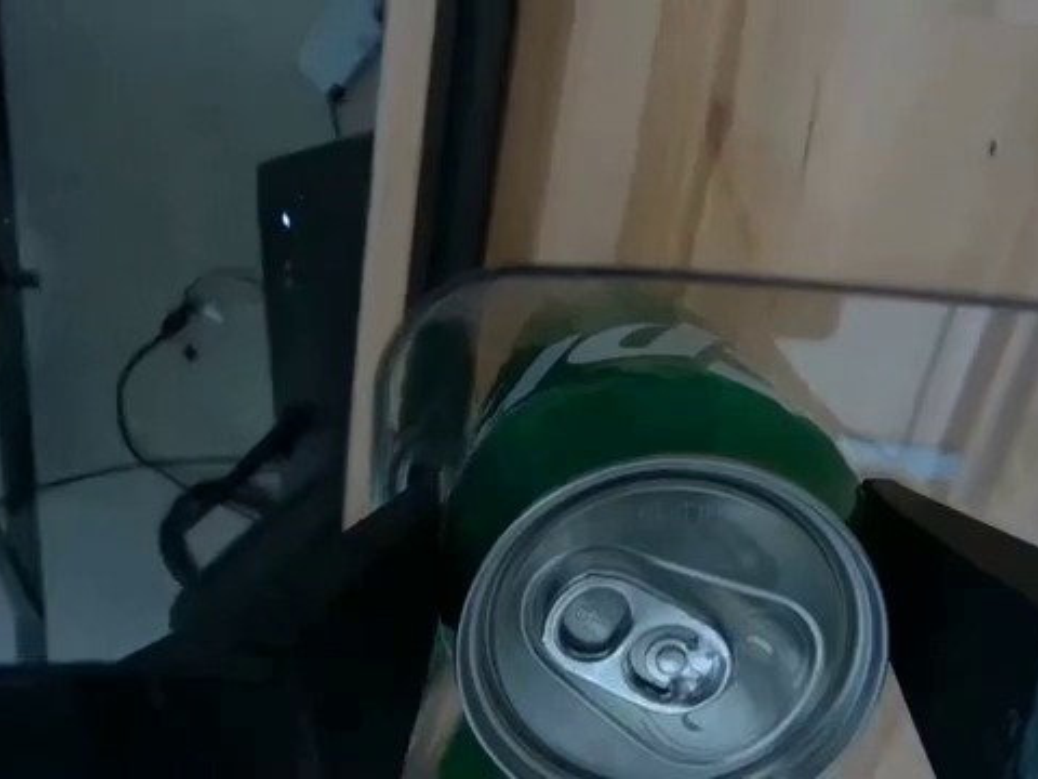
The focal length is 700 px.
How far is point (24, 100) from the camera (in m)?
1.140
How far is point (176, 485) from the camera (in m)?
1.296
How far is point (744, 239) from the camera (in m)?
0.219
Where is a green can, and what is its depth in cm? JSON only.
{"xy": [664, 609], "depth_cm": 8.5}
